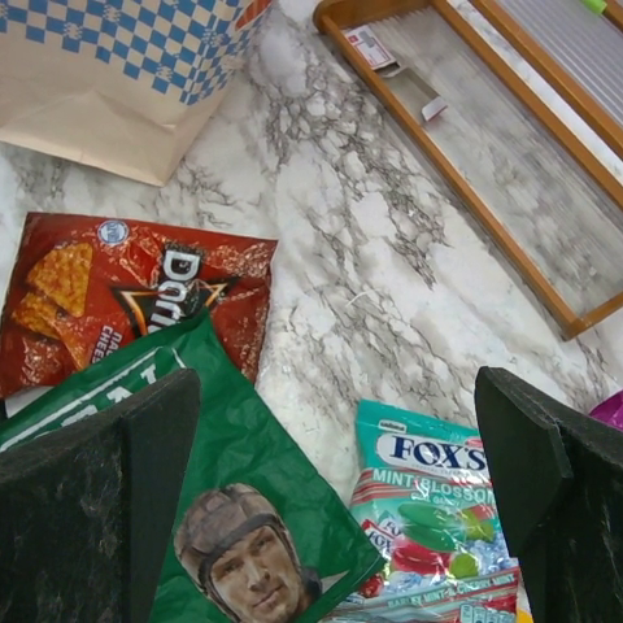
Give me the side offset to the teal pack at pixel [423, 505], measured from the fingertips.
Right by 5.4 cm
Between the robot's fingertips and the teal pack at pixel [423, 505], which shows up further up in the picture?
The robot's fingertips
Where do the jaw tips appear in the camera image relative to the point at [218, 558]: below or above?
Above
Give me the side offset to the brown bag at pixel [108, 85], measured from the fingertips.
Left by 20.5 cm
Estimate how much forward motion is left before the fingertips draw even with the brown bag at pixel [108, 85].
35.1 cm
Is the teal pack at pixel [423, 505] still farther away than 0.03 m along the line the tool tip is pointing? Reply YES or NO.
YES
